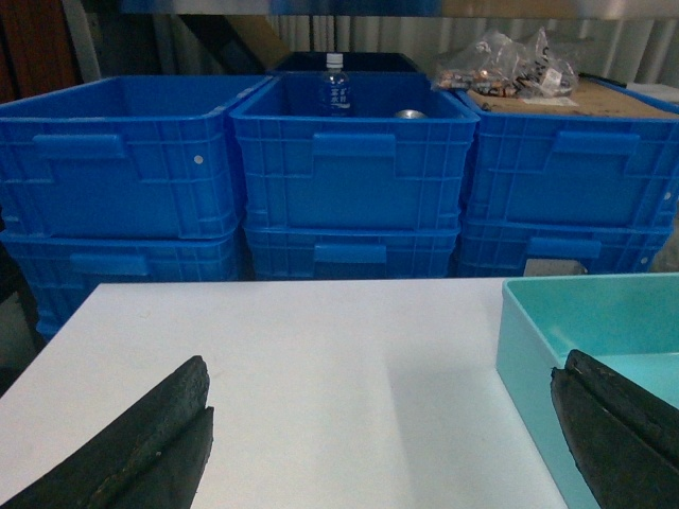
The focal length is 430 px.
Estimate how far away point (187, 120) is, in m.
0.491
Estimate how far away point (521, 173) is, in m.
0.606
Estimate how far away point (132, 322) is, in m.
0.511
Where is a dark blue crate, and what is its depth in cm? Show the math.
Position in the image: (571, 170)
Edge pixels: (562, 224), (569, 116)
Size in the image = sqrt((569 - 562)**2 + (224 - 116)**2) = 108 px
Physical size ~ 15.7 cm
Distance = focal length * physical size / size in the image = 430 * 15.7 / 108 = 62.5 cm
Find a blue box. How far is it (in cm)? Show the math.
Position in the image: (373, 170)
Edge pixels: (243, 152), (466, 152)
Size in the image = 466 - 243 = 223 px
Physical size ~ 28.9 cm
Distance = focal length * physical size / size in the image = 430 * 28.9 / 223 = 55.7 cm
